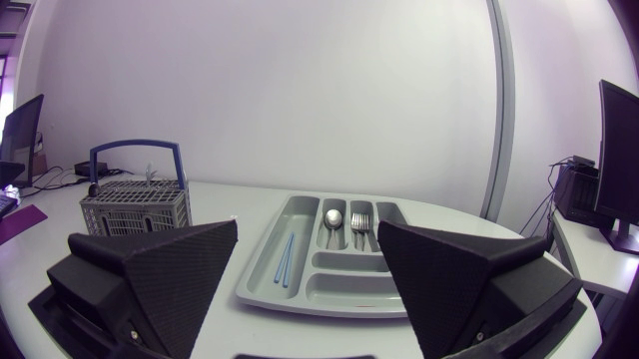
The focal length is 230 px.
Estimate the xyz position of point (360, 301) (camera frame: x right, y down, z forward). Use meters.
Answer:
(0.073, 0.192, 0.280)

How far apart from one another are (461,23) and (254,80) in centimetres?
87.4

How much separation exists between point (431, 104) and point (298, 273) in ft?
2.38

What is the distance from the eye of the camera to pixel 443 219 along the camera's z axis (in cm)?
56.6

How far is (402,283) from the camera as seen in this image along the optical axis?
0.249ft

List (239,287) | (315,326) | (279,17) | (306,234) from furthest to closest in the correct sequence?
(279,17), (306,234), (239,287), (315,326)

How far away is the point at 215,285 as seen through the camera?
0.08 m

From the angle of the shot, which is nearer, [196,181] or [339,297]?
[339,297]

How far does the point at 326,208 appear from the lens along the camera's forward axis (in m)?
0.56

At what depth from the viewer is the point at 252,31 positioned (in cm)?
70.2

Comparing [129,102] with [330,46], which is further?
[129,102]

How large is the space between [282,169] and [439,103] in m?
0.64

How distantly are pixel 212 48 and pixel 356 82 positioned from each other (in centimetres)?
55.8

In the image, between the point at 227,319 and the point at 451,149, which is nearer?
the point at 227,319

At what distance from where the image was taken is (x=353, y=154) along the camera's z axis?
0.78 metres

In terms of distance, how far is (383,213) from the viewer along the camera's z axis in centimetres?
55.6

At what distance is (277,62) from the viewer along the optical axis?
0.73 m

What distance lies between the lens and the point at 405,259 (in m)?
0.07

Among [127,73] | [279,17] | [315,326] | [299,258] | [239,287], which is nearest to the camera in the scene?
[315,326]

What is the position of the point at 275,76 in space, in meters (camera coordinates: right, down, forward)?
(-0.122, -0.319, 0.738)

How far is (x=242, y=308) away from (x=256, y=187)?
0.57 metres

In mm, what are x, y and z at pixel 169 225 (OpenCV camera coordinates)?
(-234, 96, 317)

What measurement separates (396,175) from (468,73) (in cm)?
52.0
